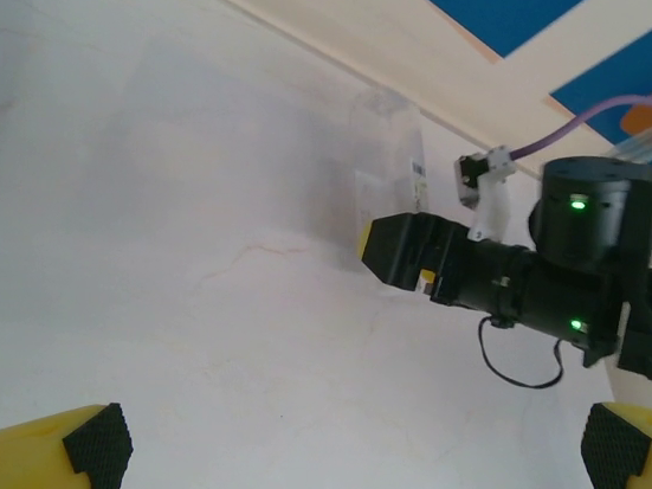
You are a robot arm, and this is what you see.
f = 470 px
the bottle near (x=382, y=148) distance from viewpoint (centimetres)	52.0
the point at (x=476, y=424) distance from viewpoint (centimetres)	53.0
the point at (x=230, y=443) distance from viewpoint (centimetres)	35.4
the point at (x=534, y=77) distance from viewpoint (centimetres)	69.6
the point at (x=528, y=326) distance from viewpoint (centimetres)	33.6
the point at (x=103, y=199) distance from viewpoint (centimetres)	36.7
